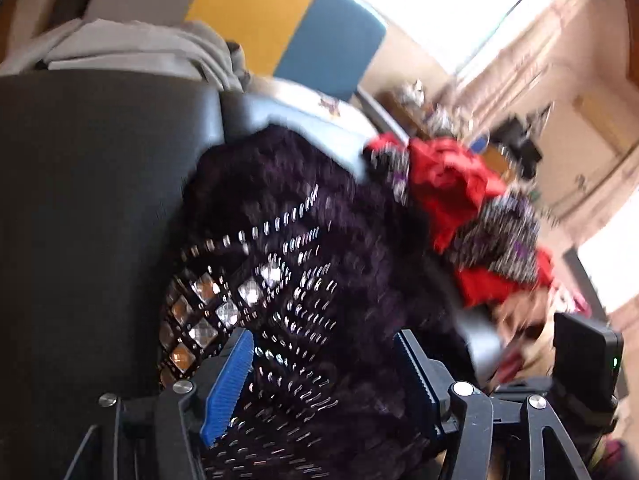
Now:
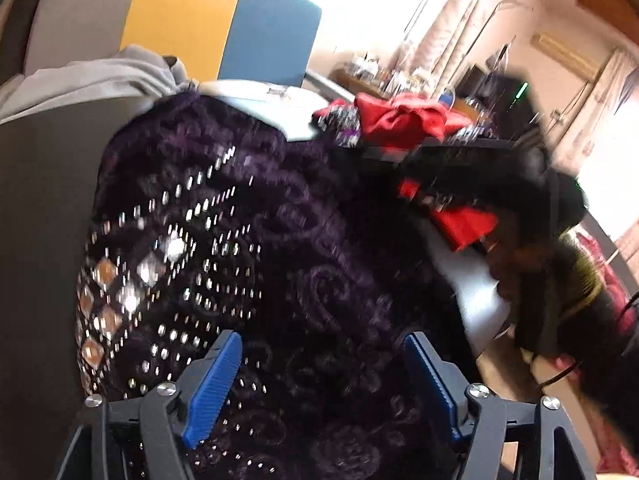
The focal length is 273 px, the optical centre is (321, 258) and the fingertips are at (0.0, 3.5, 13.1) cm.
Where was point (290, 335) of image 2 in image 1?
[347, 362]
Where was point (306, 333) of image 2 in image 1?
[356, 361]
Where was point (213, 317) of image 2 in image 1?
[295, 339]
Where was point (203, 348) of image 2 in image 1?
[284, 365]
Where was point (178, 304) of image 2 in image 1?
[268, 324]
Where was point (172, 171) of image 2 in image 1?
[273, 202]
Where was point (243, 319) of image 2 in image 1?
[318, 344]
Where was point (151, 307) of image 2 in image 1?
[245, 325]
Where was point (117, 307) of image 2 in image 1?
[214, 322]
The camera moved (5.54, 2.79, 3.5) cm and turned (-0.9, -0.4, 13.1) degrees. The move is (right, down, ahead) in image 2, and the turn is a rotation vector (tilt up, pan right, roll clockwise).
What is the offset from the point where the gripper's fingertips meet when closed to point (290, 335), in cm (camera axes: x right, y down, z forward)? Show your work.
Same point in image 1: (347, 362)
Lens distortion: small
With the camera's turn undone = (347, 362) rotated by (0.9, 0.4, -13.1) degrees = (371, 349)
Parallax in x = 371 - 290 = 81 px
Pixels from centre = 371 - 321 = 50 px
Depth = (focal length × move right - pixels from centre × move ahead) / parallax = (273 × 5.54 - 50 × 3.5) / 81 = (1512.42 - 175) / 81 = 1337.42 / 81 = 16.5 cm
Right of the camera = (x - centre x) × depth / focal length = (290 - 321) × 16.5 / 273 = -1.9 cm
Down from the camera = (y - centre y) × depth / focal length = (335 - 258) × 16.5 / 273 = 4.7 cm
Offset = (right, down, depth) - fingertips = (-1.9, 4.7, 16.5) - (0.0, 3.5, 13.1) = (-1.9, 1.2, 3.4) cm
Is that point where the fingertips would close? no
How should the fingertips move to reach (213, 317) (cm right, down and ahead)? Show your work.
Same point in image 1: (295, 339)
Lens distortion: too large to triangulate
Estimated depth ≈ 14.8 cm
Right of the camera ≈ -6.3 cm
Down from the camera ≈ 3.5 cm
Offset = (right, down, depth) - fingertips = (-6.3, 3.5, 14.8) - (0.0, 3.5, 13.1) = (-6.3, 0.0, 1.7) cm
Is that point where the fingertips would close? no
